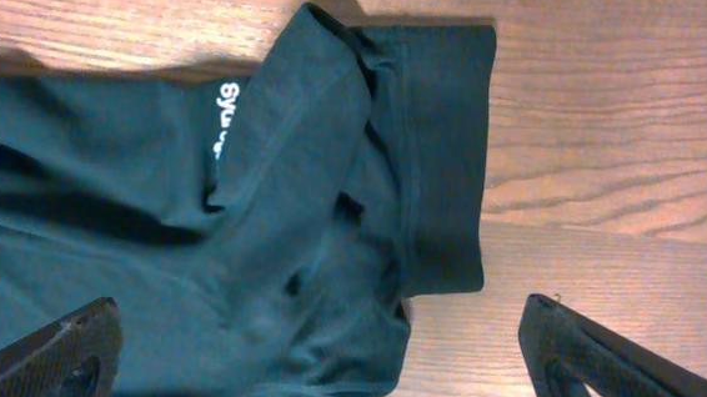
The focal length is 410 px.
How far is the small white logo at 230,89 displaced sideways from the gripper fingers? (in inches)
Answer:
Should be 2.2in to the left.
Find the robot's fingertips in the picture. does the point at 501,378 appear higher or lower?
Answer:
The point at 501,378 is lower in the picture.
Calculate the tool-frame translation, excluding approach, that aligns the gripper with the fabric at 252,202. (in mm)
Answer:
Shift 48mm to the left and 66mm down.
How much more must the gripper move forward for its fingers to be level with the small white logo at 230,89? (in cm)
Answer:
Something like 18.8cm.
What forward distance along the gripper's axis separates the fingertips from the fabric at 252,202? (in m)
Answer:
Roughly 0.190m ahead of the tips.
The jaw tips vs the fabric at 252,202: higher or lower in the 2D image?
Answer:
In the 2D image, the jaw tips appear lower than the fabric at 252,202.
